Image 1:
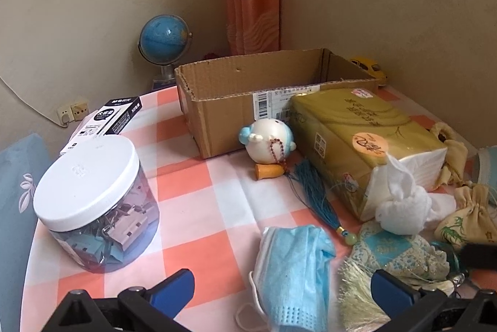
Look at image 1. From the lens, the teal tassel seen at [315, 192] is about 24.3 cm away.
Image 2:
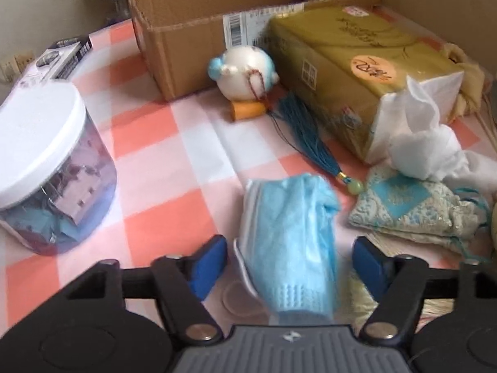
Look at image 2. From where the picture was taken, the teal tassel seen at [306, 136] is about 22.1 cm away.
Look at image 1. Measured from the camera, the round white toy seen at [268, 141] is 23.8 cm away.
